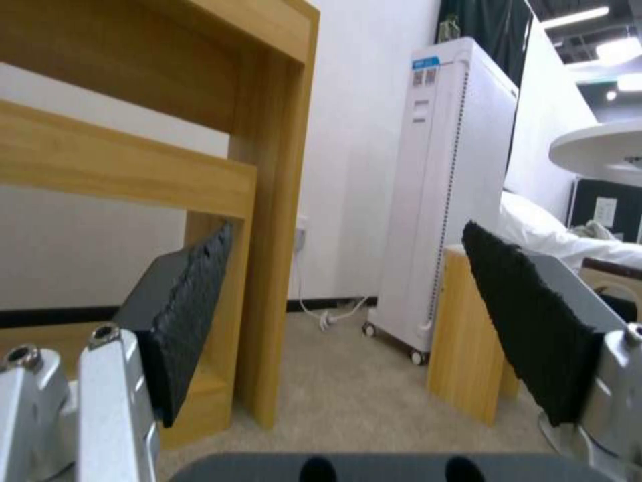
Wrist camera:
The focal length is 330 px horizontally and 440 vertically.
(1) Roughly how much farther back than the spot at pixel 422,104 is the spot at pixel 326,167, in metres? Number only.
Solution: 0.28
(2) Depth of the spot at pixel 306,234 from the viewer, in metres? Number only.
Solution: 1.70
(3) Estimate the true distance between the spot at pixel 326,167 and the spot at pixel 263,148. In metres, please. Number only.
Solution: 0.88
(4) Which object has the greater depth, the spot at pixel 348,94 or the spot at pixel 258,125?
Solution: spot at pixel 348,94
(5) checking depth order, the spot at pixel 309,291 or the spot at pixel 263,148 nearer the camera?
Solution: spot at pixel 263,148
